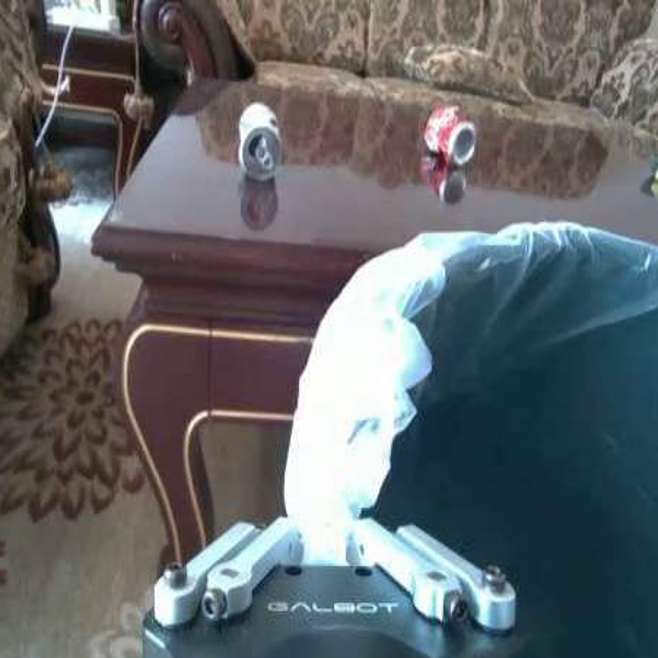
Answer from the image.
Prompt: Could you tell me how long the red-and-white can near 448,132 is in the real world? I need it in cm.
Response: That's around 10 cm.

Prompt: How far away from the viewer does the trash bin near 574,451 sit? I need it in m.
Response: Its depth is about 0.24 m.

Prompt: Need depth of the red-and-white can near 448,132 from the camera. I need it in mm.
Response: 816 mm.

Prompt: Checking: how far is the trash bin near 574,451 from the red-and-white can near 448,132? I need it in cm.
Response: The distance is about 67 cm.

